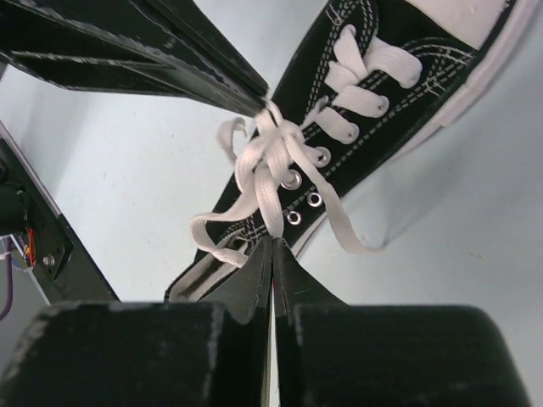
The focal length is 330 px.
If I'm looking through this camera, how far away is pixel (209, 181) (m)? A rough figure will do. Depth: 0.26 m.
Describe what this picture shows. Dark gripper fingers are at the white laces of a black canvas sneaker with white stitching, which lies on a pale surface.
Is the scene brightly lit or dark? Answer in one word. Bright
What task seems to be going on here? Tying or untying a shoelace
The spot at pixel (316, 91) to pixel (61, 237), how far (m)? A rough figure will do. That's roughly 0.35 m.
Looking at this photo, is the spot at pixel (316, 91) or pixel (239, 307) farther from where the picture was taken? It would be the spot at pixel (316, 91).
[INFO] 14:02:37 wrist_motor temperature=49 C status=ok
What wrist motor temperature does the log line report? 49 C
